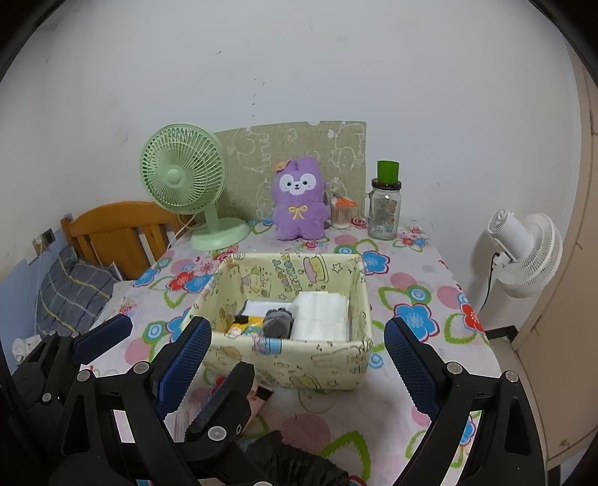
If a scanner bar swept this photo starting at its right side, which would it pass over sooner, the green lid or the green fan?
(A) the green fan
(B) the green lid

B

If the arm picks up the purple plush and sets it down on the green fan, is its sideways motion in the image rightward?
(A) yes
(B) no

B

